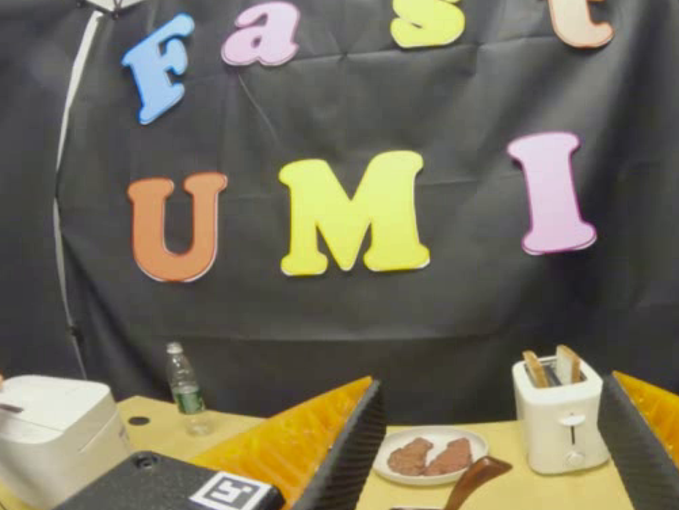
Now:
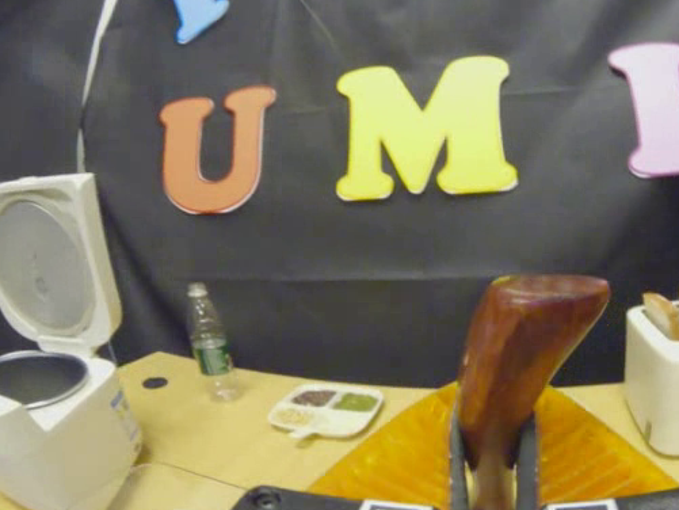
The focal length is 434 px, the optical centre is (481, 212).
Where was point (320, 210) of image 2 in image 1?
[269, 282]
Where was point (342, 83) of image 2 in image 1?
[283, 173]
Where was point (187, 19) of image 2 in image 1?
[148, 101]
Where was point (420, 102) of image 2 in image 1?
[349, 192]
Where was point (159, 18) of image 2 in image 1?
[122, 95]
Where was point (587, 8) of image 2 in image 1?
[493, 101]
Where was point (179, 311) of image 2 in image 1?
[156, 363]
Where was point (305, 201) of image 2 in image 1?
[256, 274]
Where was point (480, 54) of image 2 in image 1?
[399, 149]
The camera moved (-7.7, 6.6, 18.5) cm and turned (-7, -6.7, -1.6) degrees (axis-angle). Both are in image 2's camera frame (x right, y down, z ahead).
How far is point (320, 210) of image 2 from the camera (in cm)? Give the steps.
Match in image 1: (269, 282)
Lens distortion: too large to triangulate
Depth ≈ 87.9 cm
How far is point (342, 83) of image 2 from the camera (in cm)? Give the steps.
Match in image 1: (283, 173)
Lens distortion: too large to triangulate
Depth ≈ 88.1 cm
